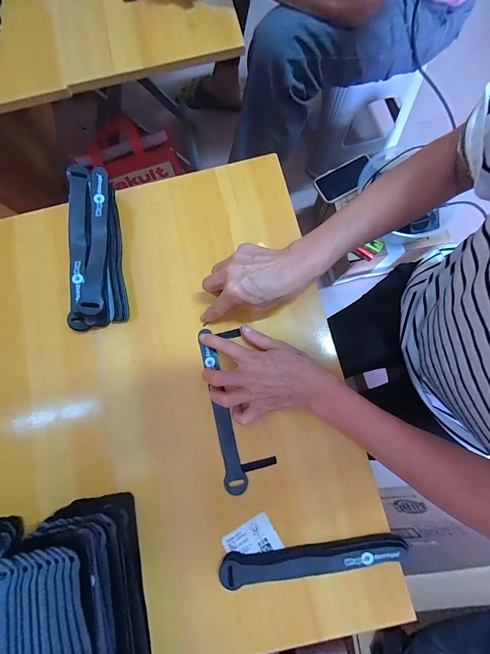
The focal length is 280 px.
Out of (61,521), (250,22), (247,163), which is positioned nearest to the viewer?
(61,521)

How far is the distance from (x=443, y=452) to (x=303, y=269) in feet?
0.739

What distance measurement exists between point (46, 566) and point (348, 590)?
310 mm

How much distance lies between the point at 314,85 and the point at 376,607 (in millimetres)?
784

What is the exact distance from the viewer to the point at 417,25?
20.60 inches

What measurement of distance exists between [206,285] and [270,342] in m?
0.102

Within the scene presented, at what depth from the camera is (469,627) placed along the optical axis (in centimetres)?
40.7

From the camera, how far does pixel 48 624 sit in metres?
0.226

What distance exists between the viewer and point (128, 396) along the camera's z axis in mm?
369

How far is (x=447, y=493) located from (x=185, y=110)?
1284 mm

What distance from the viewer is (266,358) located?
1.042 ft

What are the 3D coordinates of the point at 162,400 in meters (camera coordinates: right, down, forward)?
(-0.108, 0.097, 0.364)

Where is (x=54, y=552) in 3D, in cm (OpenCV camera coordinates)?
(-16.3, 19.4, 23.7)

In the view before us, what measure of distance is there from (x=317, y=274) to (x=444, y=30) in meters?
0.673

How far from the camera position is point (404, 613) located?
297 millimetres

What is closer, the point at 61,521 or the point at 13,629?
the point at 13,629

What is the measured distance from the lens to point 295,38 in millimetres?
440

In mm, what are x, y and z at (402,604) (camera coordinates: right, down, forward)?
(172, 304, 303)

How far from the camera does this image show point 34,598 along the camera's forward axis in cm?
23.1

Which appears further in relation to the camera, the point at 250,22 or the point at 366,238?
the point at 250,22

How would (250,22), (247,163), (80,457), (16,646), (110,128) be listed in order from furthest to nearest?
(110,128) > (250,22) > (247,163) > (80,457) > (16,646)

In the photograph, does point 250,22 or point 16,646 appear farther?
point 250,22

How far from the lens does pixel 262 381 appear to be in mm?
313
